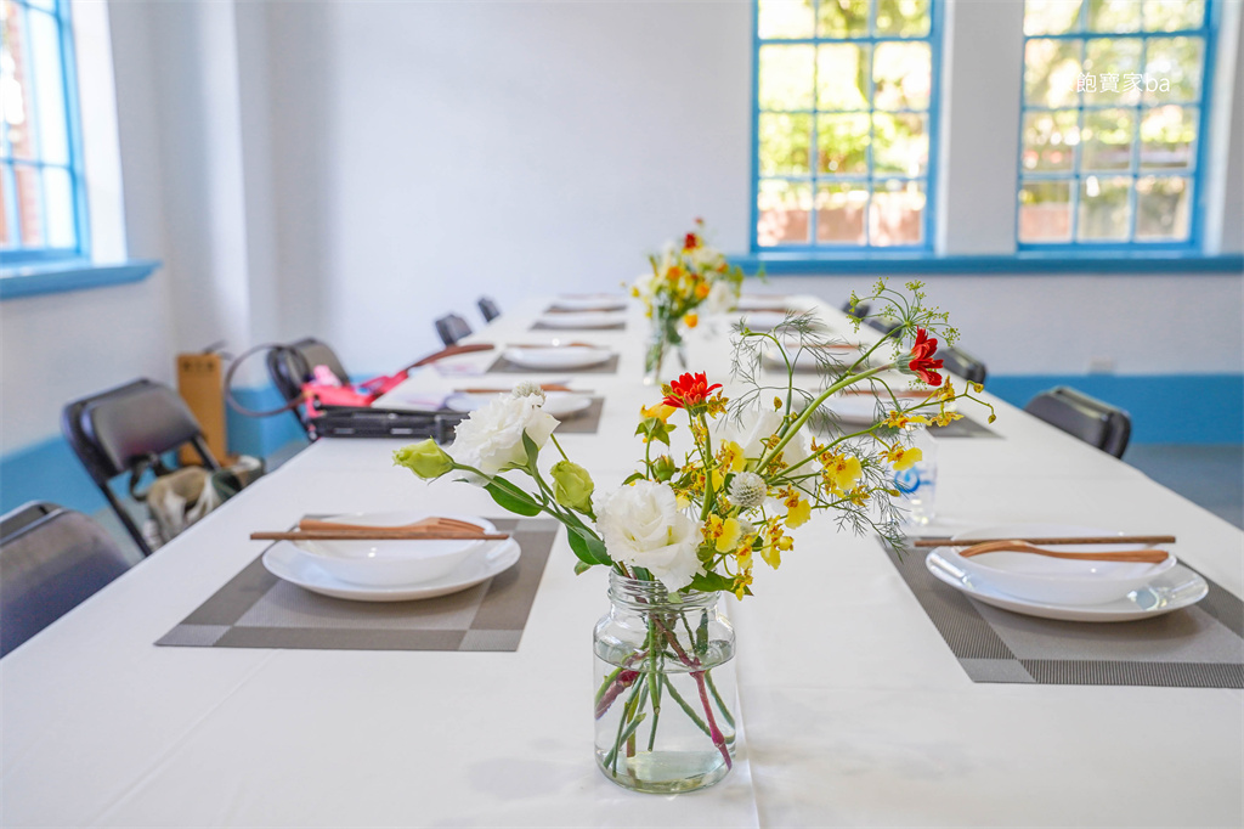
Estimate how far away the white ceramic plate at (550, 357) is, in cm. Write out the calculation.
Opposite edges: (503, 357), (612, 356)
Real size ≈ 30.3 cm
Size in the image = √((612 − 503)² + (357 − 356)²) = 109 px
Focal length ≈ 1040 px
Distance = focal length × real size / size in the image = 1040 × 30.3 / 109 = 289.1 cm
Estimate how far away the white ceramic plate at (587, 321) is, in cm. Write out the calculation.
Opposite edges: (537, 321), (625, 319)
Real size ≈ 32.6 cm
Size in the image = √((625 − 537)² + (321 − 319)²) = 88 px
Distance = focal length × real size / size in the image = 1040 × 32.6 / 88 = 385.3 cm
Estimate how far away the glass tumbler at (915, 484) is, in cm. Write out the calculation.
Opposite edges: (915, 431), (915, 528)
Real size ≈ 14.1 cm
Size in the image = 528 − 431 = 97 px
Distance = focal length × real size / size in the image = 1040 × 14.1 / 97 = 151.2 cm
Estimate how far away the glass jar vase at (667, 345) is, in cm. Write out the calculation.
Opposite edges: (663, 318), (659, 384)
Real size ≈ 16.9 cm
Size in the image = √((663 − 659)² + (384 − 318)²) = 66 px
Distance = focal length × real size / size in the image = 1040 × 16.9 / 66 = 266.3 cm
